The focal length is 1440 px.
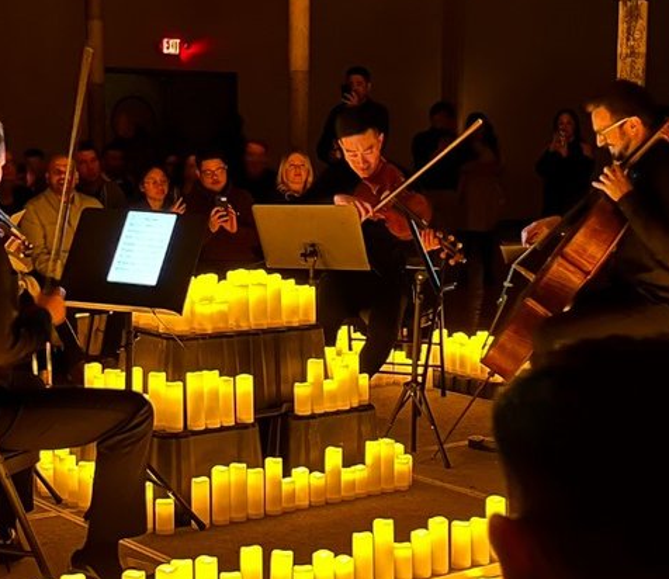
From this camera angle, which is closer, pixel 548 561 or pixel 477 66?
pixel 548 561

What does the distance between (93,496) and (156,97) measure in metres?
9.33

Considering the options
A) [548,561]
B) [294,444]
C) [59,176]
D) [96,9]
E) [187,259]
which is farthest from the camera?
[96,9]

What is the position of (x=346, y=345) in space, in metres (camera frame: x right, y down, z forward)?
(0.04, 0.21, 5.42)

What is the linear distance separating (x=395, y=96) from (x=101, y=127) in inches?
198

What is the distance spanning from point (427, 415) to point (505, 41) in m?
9.98

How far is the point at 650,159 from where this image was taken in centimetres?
481

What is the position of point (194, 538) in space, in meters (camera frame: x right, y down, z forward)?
(-0.44, 0.78, 4.50)

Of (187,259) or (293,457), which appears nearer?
(187,259)

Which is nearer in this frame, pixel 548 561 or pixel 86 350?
pixel 548 561

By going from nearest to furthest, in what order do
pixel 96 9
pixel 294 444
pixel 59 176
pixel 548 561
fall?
pixel 548 561 < pixel 294 444 < pixel 59 176 < pixel 96 9

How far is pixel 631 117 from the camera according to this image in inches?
194

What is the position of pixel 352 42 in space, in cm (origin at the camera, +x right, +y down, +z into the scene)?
(17, -235, 1392)

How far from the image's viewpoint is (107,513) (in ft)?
12.5

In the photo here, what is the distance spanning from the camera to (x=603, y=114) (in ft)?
16.3

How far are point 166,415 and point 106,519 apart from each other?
3.22 feet

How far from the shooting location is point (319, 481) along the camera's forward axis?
4949 mm

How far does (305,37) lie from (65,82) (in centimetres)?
470

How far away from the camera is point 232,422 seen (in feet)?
16.2

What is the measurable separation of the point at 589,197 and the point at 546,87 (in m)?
10.9

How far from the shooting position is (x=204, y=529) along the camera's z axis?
4.59m

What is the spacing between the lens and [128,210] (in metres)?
4.63

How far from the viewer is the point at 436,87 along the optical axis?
14.7 metres
